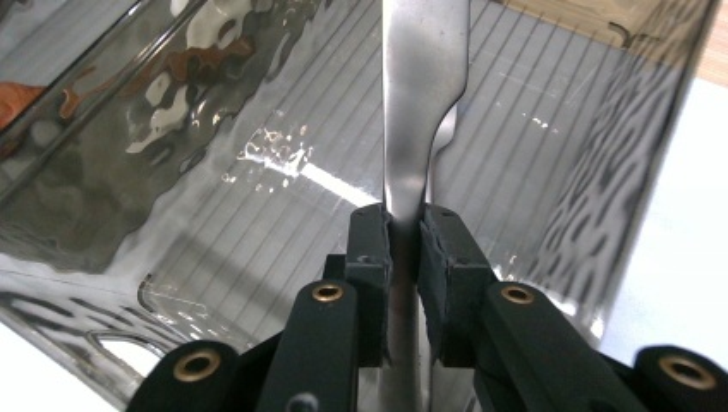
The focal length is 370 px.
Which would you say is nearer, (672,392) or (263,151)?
(672,392)

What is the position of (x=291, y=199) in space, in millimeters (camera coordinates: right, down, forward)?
(-35, -3, 181)

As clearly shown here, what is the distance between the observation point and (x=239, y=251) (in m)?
0.174

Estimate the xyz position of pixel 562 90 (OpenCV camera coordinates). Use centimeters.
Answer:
(10.4, -6.1, 19.5)

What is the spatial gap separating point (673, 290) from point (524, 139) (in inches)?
3.60

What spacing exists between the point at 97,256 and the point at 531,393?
7.12 inches

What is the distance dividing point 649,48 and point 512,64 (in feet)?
0.201

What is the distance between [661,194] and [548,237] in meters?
0.063

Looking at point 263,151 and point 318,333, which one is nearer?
point 318,333

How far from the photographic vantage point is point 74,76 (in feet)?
0.389

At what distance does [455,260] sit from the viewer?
0.074 metres

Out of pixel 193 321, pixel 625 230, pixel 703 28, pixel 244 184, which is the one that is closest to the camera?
pixel 625 230

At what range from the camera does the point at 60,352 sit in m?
0.092

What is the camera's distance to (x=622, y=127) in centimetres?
13.9

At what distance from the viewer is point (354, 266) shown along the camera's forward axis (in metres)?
0.074

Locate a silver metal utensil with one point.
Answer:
[424,84]

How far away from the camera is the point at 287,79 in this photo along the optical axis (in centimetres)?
20.5

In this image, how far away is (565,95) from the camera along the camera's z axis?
0.635 feet
